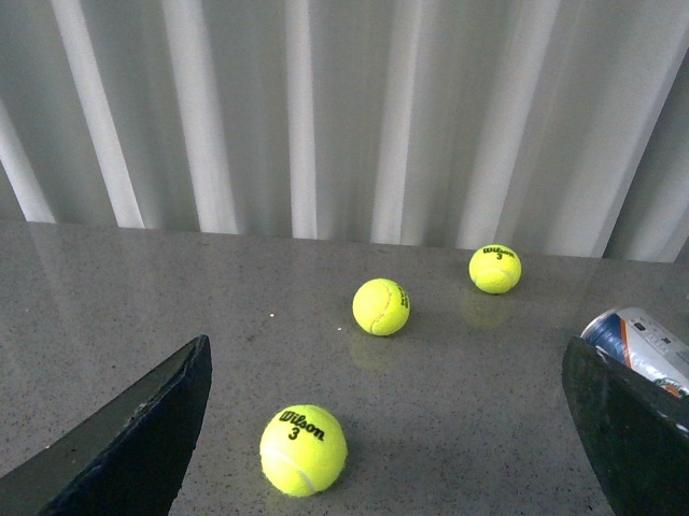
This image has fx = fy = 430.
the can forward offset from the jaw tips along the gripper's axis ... 226 mm
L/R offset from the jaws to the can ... right: 250 mm
